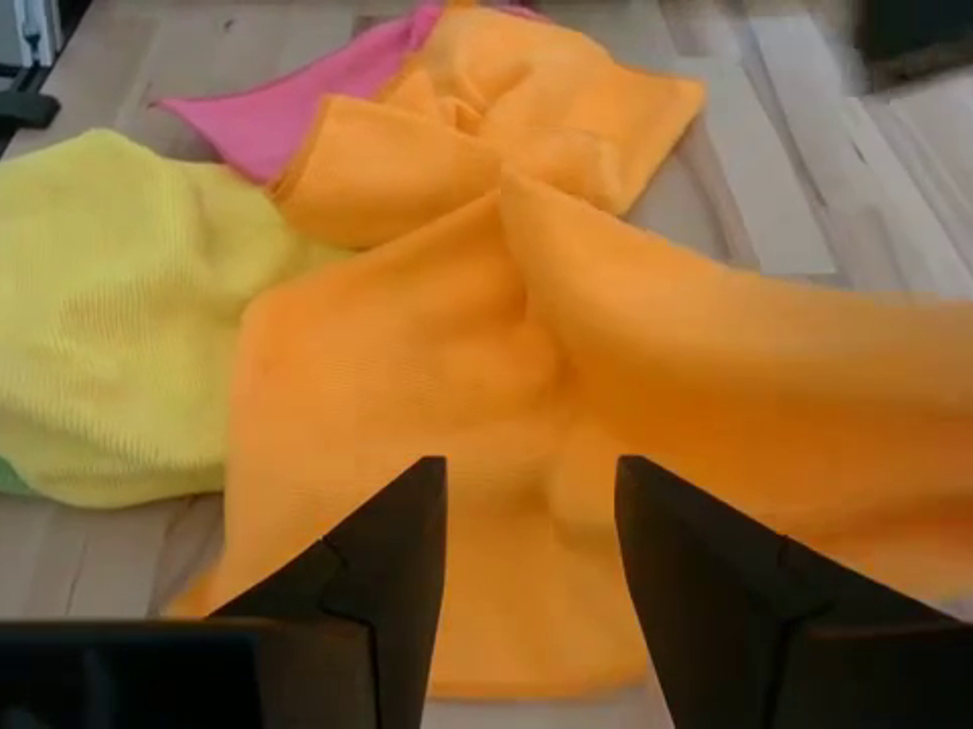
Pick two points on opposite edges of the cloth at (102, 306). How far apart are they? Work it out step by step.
Physical span ≈ 14.1 cm
Edge pixels: (18, 471), (176, 162)
Span in pixels = sqrt((176 - 18)^2 + (471 - 162)^2) = 347 px
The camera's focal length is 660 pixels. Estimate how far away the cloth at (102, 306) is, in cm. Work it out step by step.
Distance from the camera = focal length * physical span / span in pixels = 660 * 14.1 / 347 = 26.8 cm
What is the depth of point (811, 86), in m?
0.448
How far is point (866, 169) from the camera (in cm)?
39.7
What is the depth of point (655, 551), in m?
0.088
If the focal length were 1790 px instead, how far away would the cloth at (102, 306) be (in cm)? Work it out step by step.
Distance from the camera = focal length * physical span / span in pixels = 1790 * 14.1 / 347 = 72.7 cm
